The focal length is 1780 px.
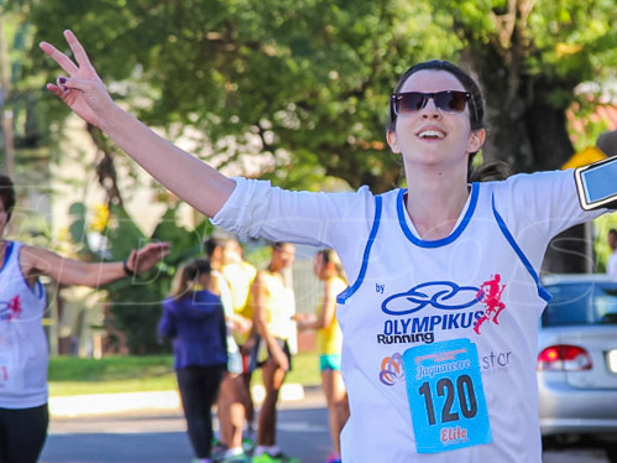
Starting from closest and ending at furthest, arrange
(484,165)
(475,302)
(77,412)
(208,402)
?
1. (475,302)
2. (484,165)
3. (208,402)
4. (77,412)

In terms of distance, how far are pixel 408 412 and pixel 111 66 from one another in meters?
32.7

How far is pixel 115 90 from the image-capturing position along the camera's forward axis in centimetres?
3892

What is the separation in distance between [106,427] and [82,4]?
16.8 metres

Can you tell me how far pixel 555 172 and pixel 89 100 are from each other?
1.17m

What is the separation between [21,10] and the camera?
131 feet

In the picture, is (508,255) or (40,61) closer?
(508,255)

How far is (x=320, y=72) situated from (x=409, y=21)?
271 cm

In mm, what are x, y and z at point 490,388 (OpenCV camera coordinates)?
(423, 365, 4141)

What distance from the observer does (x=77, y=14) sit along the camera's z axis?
3605 cm

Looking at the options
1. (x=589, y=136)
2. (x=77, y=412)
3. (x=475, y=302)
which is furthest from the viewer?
(x=589, y=136)

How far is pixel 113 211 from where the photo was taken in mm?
31019

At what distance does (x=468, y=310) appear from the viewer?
4.15 meters

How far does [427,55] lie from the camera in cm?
3587

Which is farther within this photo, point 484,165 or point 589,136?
point 589,136

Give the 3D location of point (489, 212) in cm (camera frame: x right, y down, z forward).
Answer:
(43, -5, 427)

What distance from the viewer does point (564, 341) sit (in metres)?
14.4

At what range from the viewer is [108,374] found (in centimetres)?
2932

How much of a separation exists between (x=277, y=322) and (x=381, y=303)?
38.5 ft

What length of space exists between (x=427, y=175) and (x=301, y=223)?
33 centimetres

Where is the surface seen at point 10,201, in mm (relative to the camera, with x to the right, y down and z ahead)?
(-1330, -135, 8088)

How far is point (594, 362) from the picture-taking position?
1439cm

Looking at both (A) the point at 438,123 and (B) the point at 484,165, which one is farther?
(B) the point at 484,165
